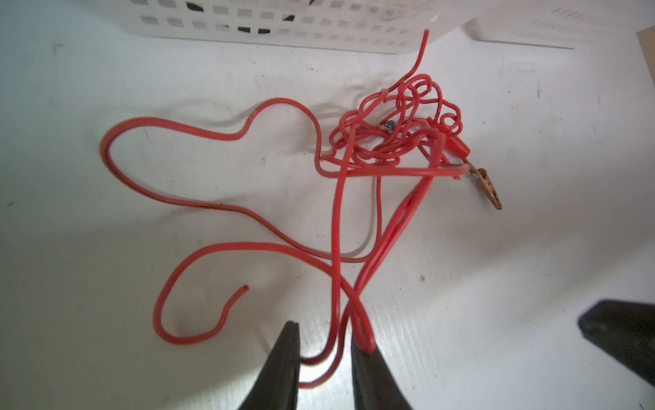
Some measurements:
Tell me how far into the scene the spot at pixel (362, 67) sits, measured from the camera. Measure in centimeters. A rough figure will do. -> about 17 cm
Which is closest to the camera between the spot at pixel (264, 37) and the spot at pixel (495, 279)? -> the spot at pixel (264, 37)
Along the optical axis, what's the offset from the spot at pixel (405, 271) to the spot at pixel (528, 28), in centimeters? A rough figure will do. -> about 3 cm
Could you estimate how far the spot at pixel (145, 215) is from the camera, in centimeters? A rough figure will do. -> about 11 cm
How far would I have to move to get from the spot at pixel (492, 270) to the spot at pixel (145, 215) in a straight line, in centimeters? A rough figure will do. -> about 24 cm
how far is it the spot at pixel (528, 28) to the spot at pixel (405, 271)
Measure in centimeters. A rough figure will do. -> about 22 cm
